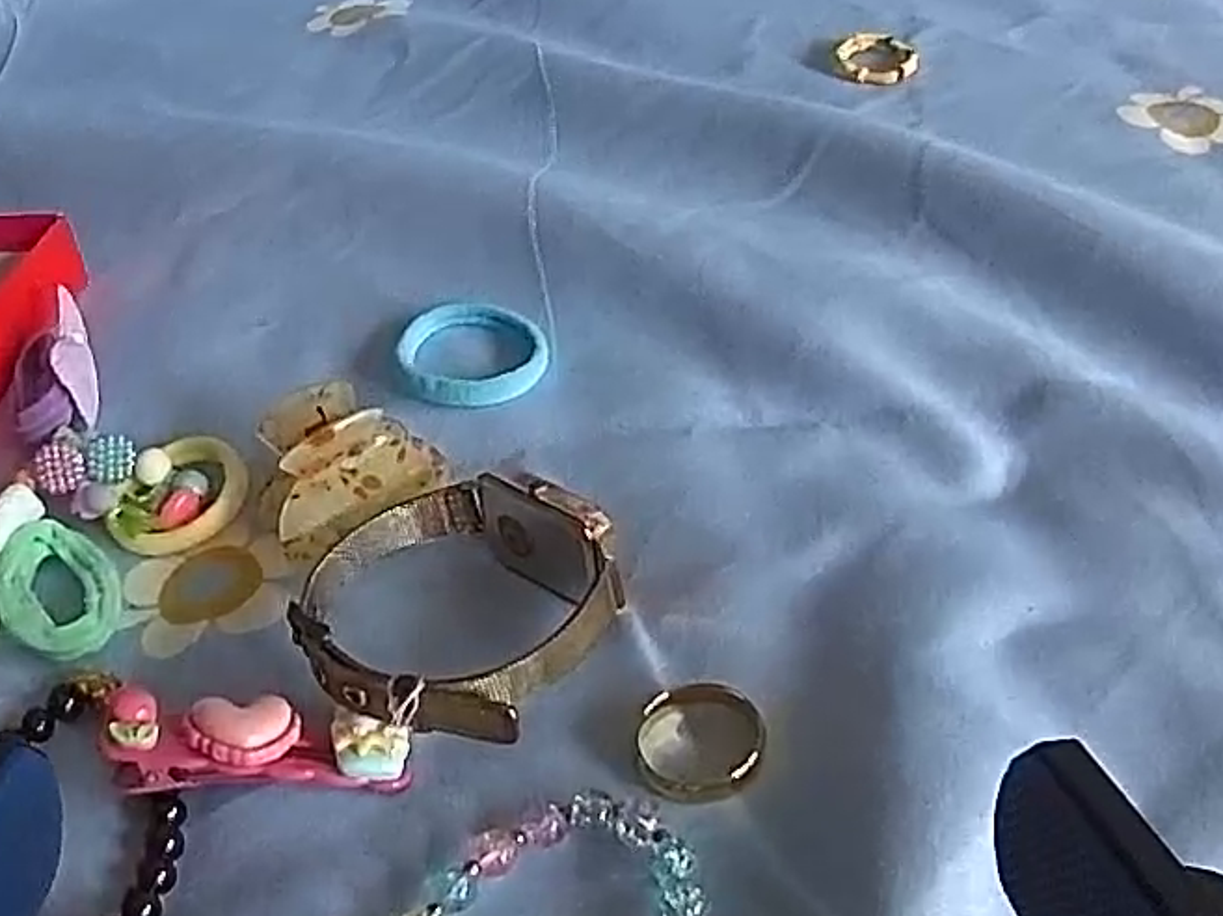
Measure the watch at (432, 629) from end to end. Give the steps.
Physical span ≈ 5.9 cm
Endpoints: (363, 716), (550, 484)
Span in the image = sqrt((550 - 363)^2 + (716 - 484)^2) = 298 px
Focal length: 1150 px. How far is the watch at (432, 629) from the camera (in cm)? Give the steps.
Depth = focal length * physical span / span in the image = 1150 * 5.9 / 298 = 22.8 cm
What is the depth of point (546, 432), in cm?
26.7
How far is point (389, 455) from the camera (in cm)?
25.2
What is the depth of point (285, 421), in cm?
25.8
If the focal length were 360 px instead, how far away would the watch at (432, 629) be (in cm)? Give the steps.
Depth = focal length * physical span / span in the image = 360 * 5.9 / 298 = 7.1 cm
